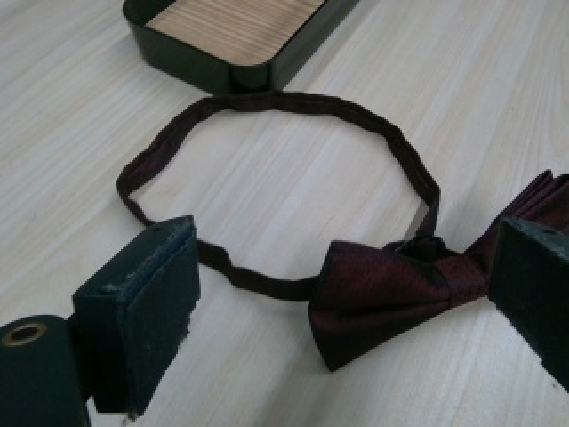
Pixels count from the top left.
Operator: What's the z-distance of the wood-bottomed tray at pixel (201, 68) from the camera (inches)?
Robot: It's about 8.6 in away.
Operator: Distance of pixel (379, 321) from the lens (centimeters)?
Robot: About 14.4 cm from the camera.
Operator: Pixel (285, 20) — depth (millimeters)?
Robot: The depth is 253 mm.
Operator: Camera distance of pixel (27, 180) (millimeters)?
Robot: It's 203 mm away.
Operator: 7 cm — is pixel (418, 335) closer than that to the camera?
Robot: Nope.
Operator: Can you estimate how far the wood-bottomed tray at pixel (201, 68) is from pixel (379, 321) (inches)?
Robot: My estimate is 6.5 in.
